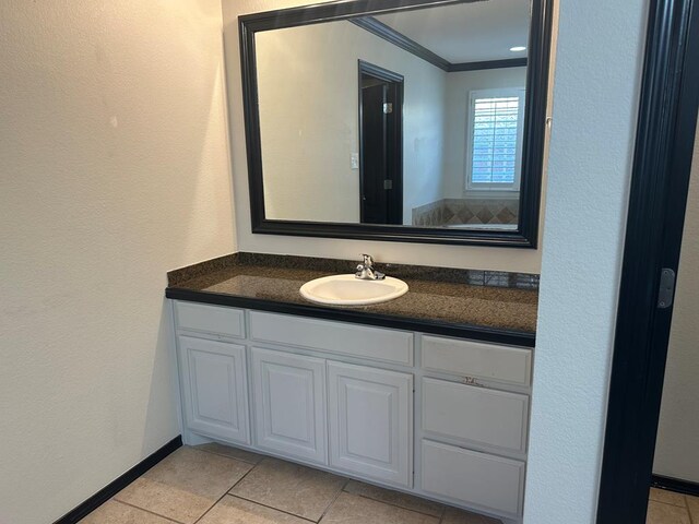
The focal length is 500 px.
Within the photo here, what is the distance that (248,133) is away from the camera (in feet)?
8.07

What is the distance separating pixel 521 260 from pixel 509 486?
33.3 inches

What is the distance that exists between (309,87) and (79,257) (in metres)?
1.25

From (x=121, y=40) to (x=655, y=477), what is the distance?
108 inches

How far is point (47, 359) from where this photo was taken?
5.74 ft

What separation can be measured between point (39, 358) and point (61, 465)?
0.42 metres

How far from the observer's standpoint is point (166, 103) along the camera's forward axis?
2.12 metres

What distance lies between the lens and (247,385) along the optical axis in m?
2.15

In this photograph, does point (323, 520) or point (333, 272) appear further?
point (333, 272)

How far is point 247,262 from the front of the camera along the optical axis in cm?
263

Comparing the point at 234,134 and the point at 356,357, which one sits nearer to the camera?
the point at 356,357

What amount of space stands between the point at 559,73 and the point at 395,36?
1.42m

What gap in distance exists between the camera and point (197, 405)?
2.29 m

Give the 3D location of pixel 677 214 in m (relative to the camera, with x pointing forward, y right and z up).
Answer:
(0.85, 0.55, 0.08)

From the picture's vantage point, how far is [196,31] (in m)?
2.24

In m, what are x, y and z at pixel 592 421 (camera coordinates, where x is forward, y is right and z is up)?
(0.93, 0.45, -0.30)

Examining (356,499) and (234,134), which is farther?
(234,134)

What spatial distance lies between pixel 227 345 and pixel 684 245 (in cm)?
182

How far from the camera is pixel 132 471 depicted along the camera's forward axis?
213 centimetres

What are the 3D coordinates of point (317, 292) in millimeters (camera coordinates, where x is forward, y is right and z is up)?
(2178, -139, -130)

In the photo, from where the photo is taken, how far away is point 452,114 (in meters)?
2.06
